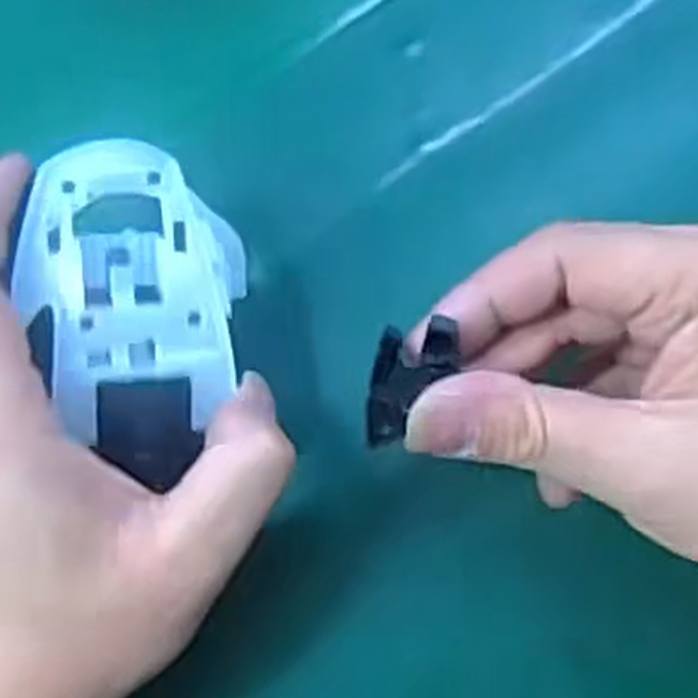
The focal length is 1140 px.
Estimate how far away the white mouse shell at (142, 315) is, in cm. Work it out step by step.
Edges: (140, 141), (142, 487)
Real size ~ 9.7 cm
Size in the image = sqrt((142 - 140)**2 + (487 - 141)**2) = 346 px
Depth = focal length * real size / size in the image = 1140 * 9.7 / 346 = 32.0 cm
